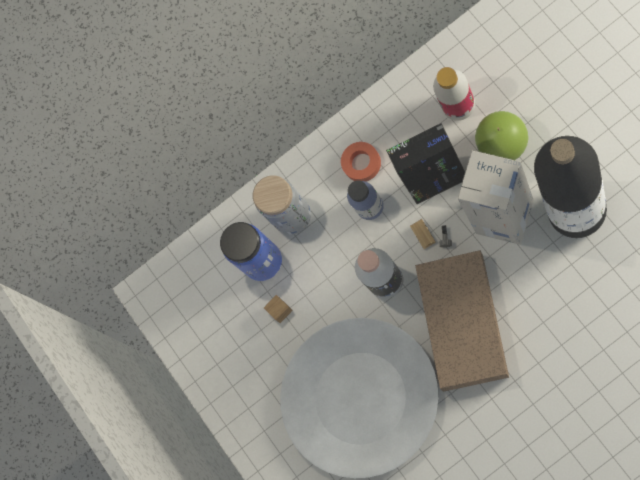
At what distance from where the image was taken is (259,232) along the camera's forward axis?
225.6 cm

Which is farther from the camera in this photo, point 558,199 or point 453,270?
point 453,270

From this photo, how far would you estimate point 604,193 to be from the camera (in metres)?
2.198

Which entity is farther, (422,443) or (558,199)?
(422,443)

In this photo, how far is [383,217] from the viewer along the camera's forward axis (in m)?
2.342

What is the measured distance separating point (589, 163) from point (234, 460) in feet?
2.337

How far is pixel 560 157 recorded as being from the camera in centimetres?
198.0

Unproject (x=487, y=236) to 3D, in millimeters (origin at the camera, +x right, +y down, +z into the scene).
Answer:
(253, -5, 2296)

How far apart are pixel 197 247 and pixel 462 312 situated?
0.443m

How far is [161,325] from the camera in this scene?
7.815 feet

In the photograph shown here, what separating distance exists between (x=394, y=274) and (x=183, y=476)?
0.472 m

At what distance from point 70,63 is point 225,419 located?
46.10 inches

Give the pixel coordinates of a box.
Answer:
[496,197]

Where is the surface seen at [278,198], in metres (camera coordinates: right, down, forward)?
(-0.061, -0.061, 2.249)

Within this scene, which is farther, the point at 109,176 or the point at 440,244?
the point at 109,176

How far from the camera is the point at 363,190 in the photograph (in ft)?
7.411

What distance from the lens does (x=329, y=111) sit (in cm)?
306.1

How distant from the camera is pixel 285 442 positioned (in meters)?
2.293
